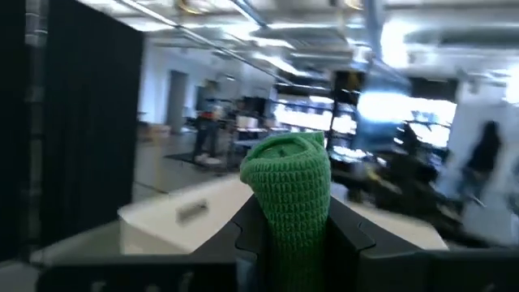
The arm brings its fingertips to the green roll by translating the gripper 0.3 cm to the left, 2.5 cm up and 2.8 cm back.
